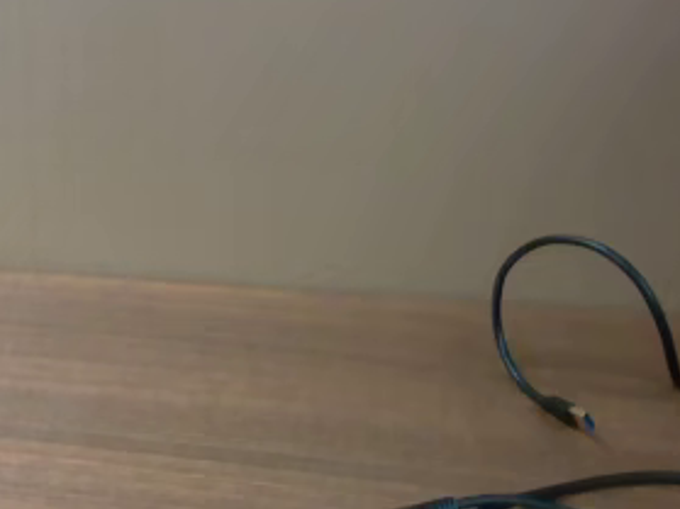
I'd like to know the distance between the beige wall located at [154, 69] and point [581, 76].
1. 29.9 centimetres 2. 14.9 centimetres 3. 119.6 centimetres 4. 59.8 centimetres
1

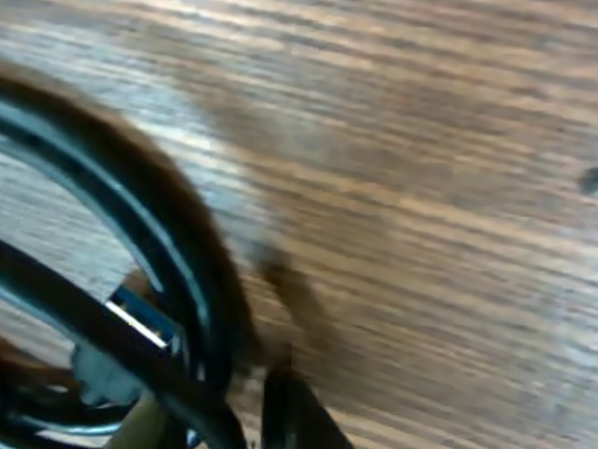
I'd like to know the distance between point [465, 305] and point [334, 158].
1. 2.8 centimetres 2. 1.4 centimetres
1

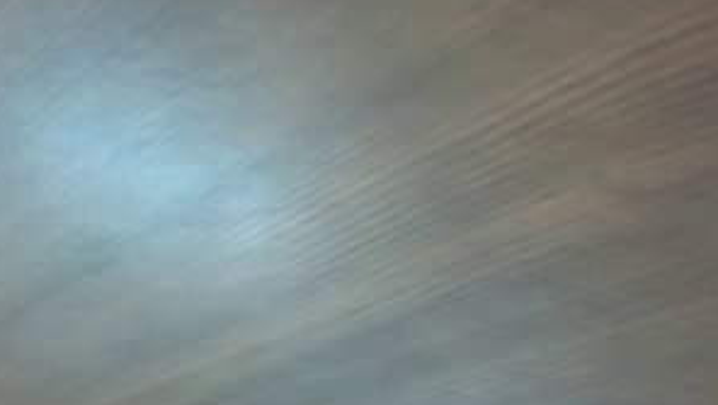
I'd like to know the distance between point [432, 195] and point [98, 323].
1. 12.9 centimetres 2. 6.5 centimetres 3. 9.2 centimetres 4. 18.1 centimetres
1

